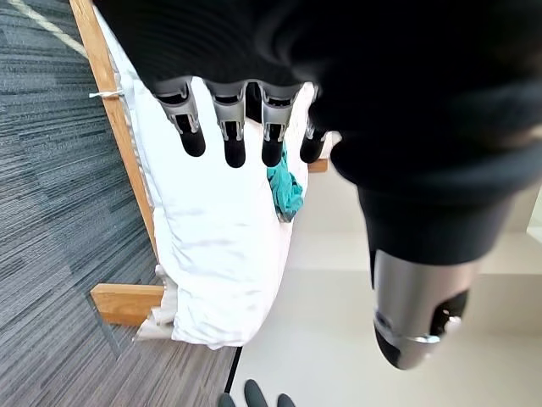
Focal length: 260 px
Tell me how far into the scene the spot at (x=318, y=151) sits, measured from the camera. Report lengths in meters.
0.158 m.
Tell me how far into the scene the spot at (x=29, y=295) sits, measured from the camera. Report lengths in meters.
0.612 m.
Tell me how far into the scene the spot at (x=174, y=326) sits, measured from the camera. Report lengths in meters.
0.715 m.
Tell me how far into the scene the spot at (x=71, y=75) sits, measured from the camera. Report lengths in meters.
0.726 m.
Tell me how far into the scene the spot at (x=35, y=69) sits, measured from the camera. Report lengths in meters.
0.631 m.
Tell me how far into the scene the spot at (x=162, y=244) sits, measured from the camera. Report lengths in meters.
0.619 m.
